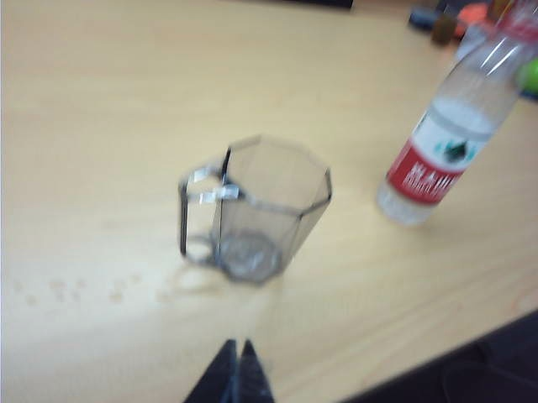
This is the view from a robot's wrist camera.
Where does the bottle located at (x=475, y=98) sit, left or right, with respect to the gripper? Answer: right
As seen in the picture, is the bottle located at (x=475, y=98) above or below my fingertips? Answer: Above.
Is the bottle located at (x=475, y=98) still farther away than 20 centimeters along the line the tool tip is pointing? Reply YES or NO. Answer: YES.
